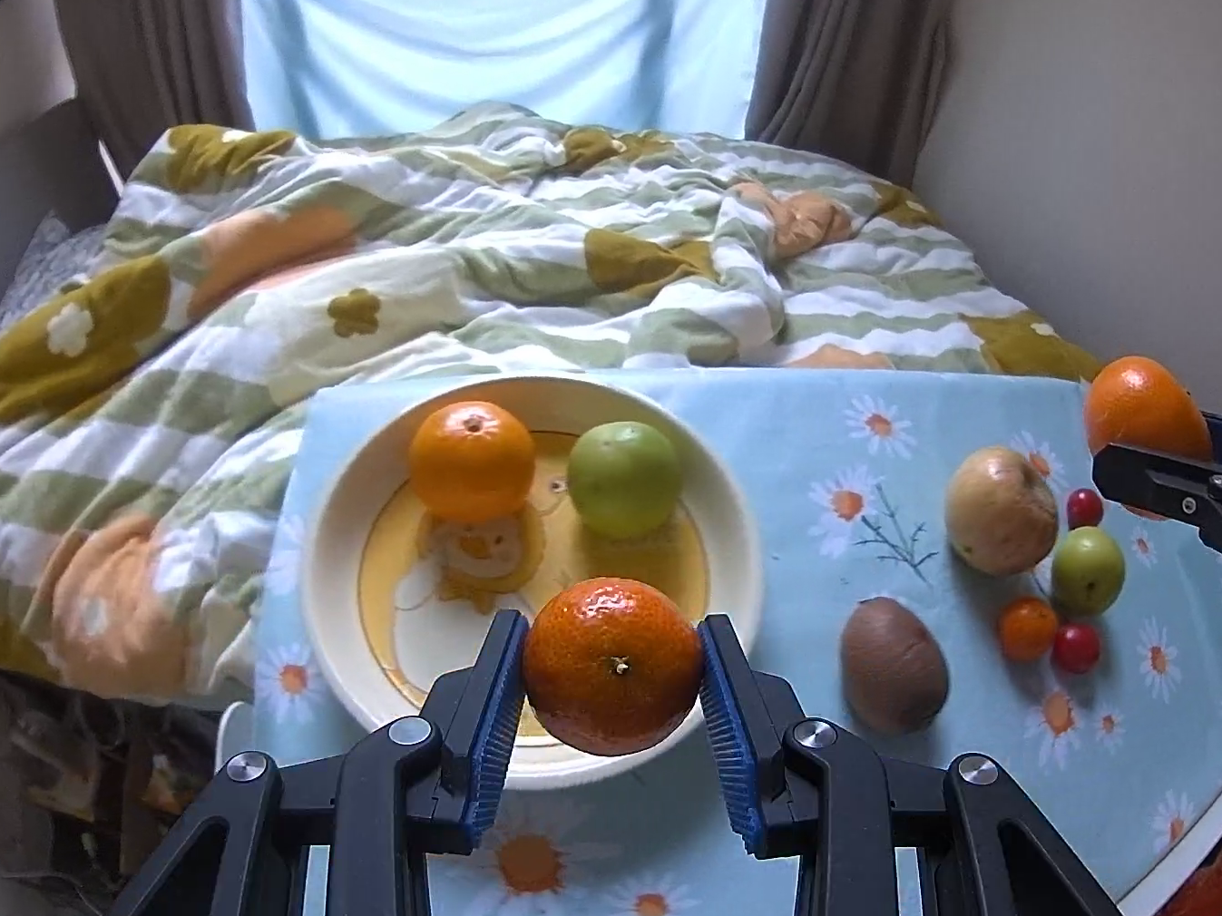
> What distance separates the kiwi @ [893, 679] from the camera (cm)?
20.2 cm
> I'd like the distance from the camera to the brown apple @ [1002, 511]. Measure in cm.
23.2 cm
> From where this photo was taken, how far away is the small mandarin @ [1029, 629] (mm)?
223 mm
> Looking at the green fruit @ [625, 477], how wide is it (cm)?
5.1 cm
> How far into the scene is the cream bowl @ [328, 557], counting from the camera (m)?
0.222 m
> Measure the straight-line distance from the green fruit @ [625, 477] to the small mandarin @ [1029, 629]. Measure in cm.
22.4 cm
